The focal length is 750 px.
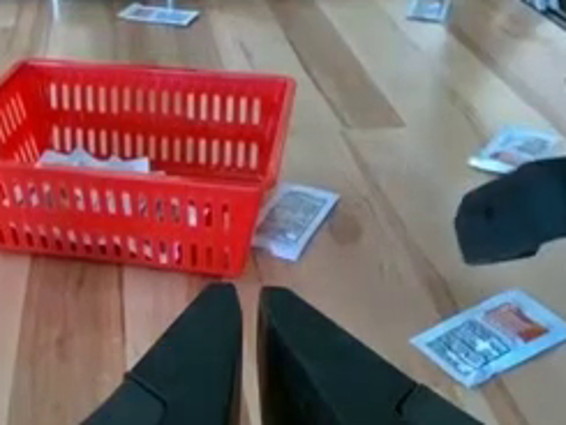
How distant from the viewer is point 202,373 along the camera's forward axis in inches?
2.95

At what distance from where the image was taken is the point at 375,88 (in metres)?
0.528

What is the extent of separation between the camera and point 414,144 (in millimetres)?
464

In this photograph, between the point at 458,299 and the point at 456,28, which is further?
the point at 456,28

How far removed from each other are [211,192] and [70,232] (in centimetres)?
7.3

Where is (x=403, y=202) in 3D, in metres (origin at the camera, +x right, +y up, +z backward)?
(0.062, 0.006, -0.407)

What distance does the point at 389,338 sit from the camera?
1.039ft

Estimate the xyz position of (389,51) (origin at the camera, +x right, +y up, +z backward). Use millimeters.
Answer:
(80, 124, -588)

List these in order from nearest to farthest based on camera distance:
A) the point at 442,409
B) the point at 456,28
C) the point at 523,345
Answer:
the point at 442,409 → the point at 523,345 → the point at 456,28

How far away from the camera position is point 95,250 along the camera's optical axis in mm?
338

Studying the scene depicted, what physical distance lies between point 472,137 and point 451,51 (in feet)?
0.470

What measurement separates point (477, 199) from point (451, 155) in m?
0.179

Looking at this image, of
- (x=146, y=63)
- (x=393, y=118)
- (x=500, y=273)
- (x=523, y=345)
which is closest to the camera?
(x=523, y=345)

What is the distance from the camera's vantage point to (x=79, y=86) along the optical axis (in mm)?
403

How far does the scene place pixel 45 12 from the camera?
2.123ft

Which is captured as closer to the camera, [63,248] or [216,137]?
[63,248]

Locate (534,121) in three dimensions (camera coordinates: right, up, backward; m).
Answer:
(0.157, 0.058, -0.492)

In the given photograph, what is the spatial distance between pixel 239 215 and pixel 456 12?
43.3 cm

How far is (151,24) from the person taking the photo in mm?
625

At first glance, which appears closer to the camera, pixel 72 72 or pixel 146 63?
pixel 72 72

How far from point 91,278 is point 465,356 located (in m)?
0.165

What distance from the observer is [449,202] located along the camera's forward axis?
408mm

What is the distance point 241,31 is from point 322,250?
1.013ft
